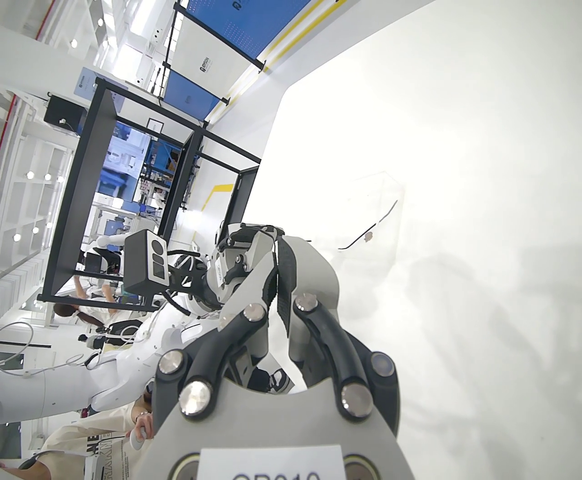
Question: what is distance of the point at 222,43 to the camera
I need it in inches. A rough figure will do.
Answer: Maybe 100 inches.

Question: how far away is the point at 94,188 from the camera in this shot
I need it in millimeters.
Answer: About 859 millimeters.

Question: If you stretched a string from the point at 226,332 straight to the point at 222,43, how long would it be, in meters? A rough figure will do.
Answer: About 3.57 meters.

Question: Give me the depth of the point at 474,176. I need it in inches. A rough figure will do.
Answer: About 8 inches.

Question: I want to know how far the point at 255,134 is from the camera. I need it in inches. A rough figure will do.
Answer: Maybe 93 inches.

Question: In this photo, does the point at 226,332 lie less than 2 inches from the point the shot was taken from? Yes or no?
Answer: No.

